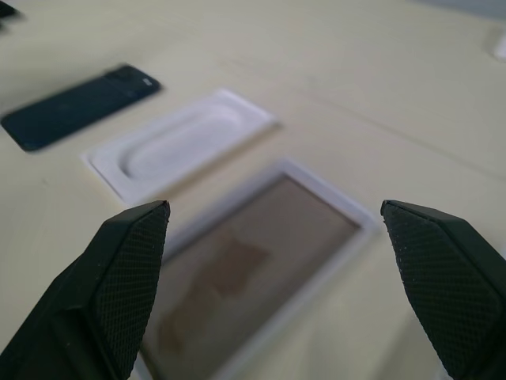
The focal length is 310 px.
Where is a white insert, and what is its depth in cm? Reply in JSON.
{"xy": [148, 160], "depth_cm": 28.3}
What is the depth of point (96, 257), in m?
0.066
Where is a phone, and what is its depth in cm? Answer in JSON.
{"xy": [53, 126], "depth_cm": 31.9}
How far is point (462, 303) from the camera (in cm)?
6.6
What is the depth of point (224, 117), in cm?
31.9
